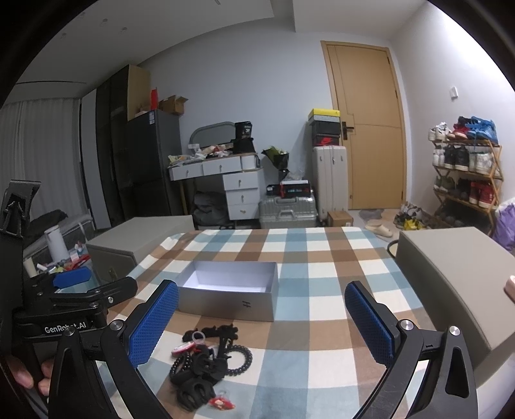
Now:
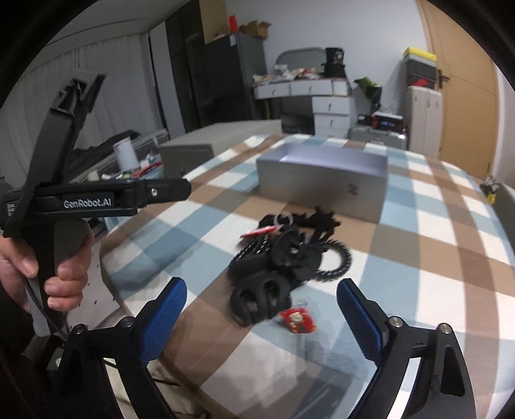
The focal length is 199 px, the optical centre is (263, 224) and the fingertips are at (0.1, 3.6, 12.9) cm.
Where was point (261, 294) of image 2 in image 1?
[194, 392]
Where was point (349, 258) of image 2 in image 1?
[249, 357]
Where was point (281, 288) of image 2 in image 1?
[205, 387]
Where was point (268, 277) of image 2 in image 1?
[195, 382]
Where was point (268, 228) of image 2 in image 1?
[189, 345]
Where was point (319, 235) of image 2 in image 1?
[224, 345]
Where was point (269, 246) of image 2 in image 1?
[190, 363]
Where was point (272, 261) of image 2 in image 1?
[194, 373]
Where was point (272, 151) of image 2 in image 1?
[184, 268]
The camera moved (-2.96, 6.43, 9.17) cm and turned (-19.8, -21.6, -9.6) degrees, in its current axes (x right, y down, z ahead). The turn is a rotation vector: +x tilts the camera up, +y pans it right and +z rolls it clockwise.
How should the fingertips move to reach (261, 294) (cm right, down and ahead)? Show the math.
In image 1: (194, 392)
Lens distortion: too large to triangulate
Estimated depth ~ 14.1 cm
Right of the camera ~ -0.1 cm
Down from the camera ~ 5.2 cm
From the fingertips = (right, down, depth) - fingertips = (-0.1, 5.2, 14.1) - (0.1, 3.6, 12.9) = (-0.2, 1.6, 1.2) cm
Is that point where the fingertips would close? maybe
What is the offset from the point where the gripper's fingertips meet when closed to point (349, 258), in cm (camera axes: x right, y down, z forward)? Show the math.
In image 1: (249, 357)
Lens distortion: too large to triangulate
Estimated depth ~ 18.1 cm
Right of the camera ~ 8.5 cm
Down from the camera ~ 3.3 cm
From the fingertips = (right, down, depth) - fingertips = (8.5, 3.3, 18.1) - (0.1, 3.6, 12.9) = (8.4, -0.3, 5.2) cm
Is that point where the fingertips would close? no
